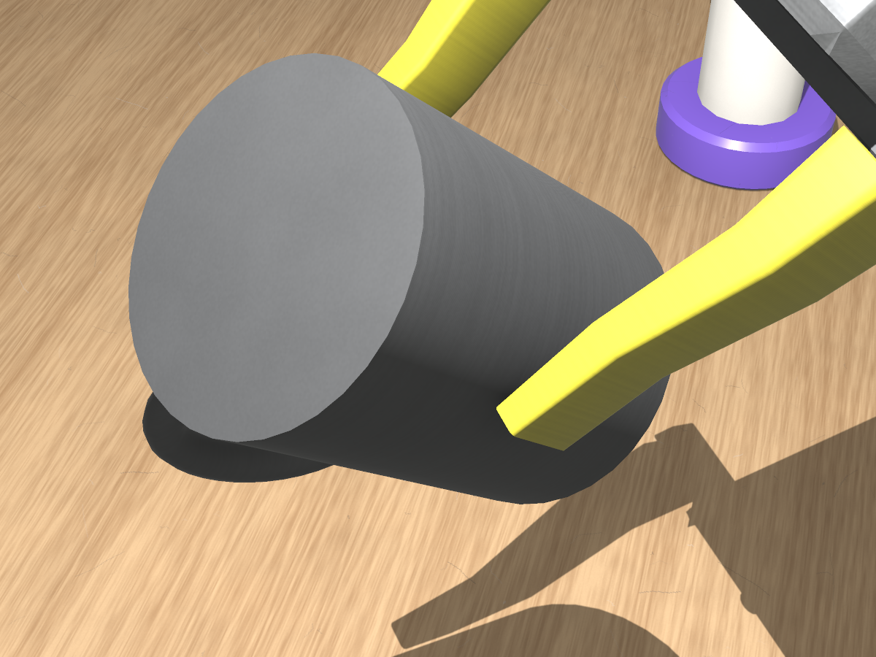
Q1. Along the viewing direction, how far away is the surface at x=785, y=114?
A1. 80.5 cm.

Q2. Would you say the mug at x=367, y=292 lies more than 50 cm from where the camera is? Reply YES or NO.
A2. NO.

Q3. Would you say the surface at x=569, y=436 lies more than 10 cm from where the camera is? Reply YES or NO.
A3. YES.

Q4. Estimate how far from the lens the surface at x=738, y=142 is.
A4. 79.3 cm.

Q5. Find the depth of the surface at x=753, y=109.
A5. 79.8 cm.

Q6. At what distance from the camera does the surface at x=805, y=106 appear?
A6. 81.9 cm.

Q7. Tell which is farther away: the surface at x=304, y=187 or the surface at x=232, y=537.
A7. The surface at x=232, y=537.

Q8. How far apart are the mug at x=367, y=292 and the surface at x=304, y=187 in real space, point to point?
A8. 2.8 cm.

